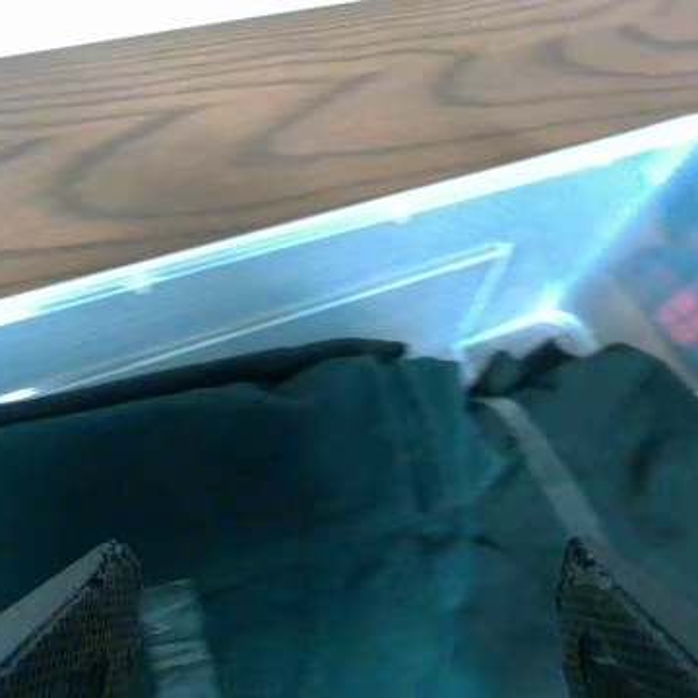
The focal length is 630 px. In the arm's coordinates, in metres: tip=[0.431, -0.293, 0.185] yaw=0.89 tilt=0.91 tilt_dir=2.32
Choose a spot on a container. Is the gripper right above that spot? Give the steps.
Container: pixel (654, 241)
Spot straight below the gripper: (270, 605)
Error right in the picture: about 0.159 m
Error up in the picture: about 0.149 m
Picture right, in the arm's axes = (cos(yaw), sin(yaw)) = (cos(0.89), sin(0.89)) = (0.629, 0.777)
Picture up, in the arm's axes = (-sin(yaw), cos(yaw)) = (-0.777, 0.629)
Move = error right * picture right + error up * picture up = 0.159 * (0.629, 0.777) + 0.149 * (-0.777, 0.629) = (-0.016, 0.217) m
Target = tip + move = (0.431, -0.293) + (-0.016, 0.217) = (0.415, -0.076) m
Distance to move = sqrt((-0.016)^2 + 0.217^2) = 0.218 m
Lined up (within 0.02 m)? 0.218 >= 0.02, so no
